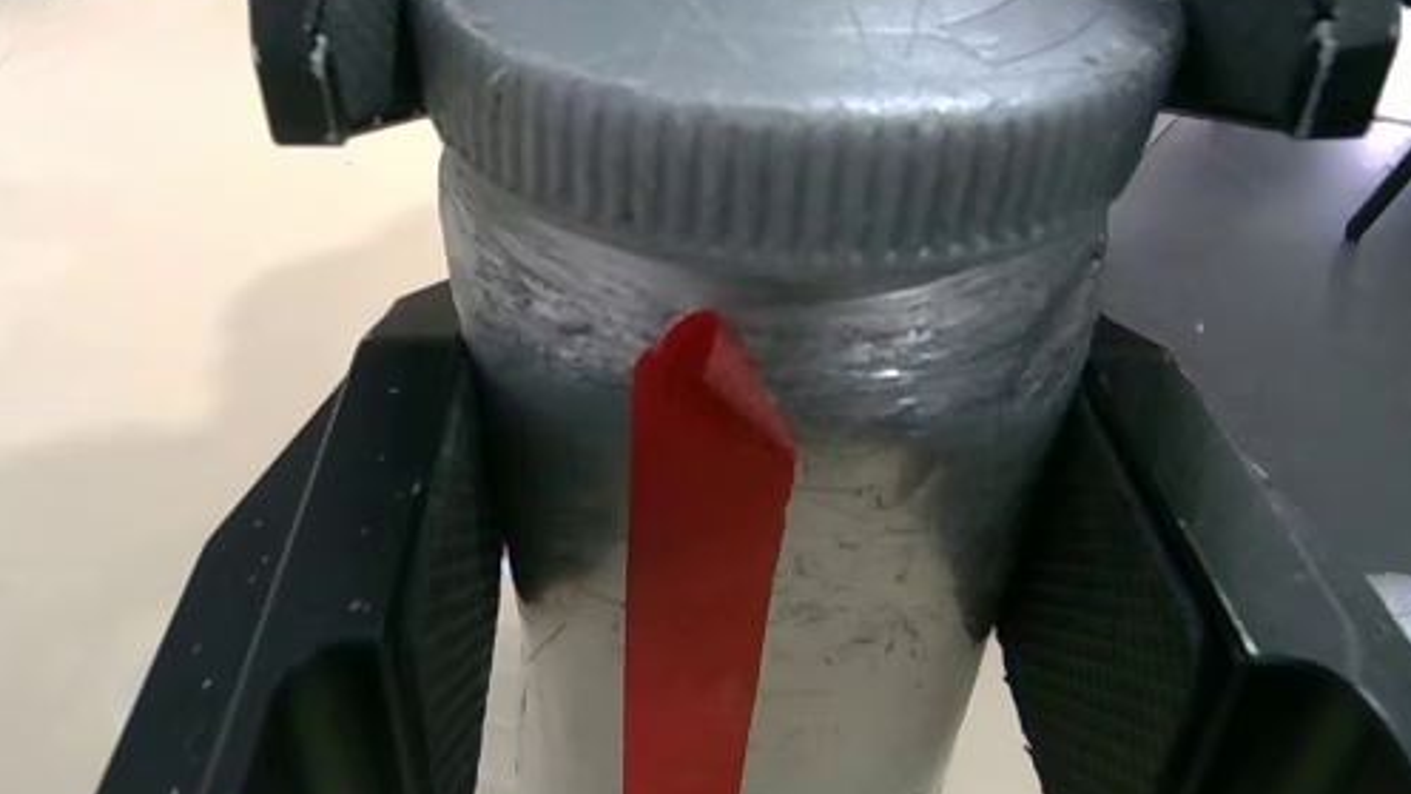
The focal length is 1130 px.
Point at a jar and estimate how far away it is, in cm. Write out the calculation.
Position in the image: (843, 744)
Endpoints: (488, 403), (1096, 313)
Size in the image = sqrt((1096 - 488)^2 + (403 - 313)^2) = 615 px
Real size ≈ 3.9 cm
Distance from the camera = focal length * real size / size in the image = 1130 * 3.9 / 615 = 7.2 cm
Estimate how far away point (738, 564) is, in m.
0.066
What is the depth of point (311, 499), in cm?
6.6
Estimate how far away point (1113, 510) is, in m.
0.068
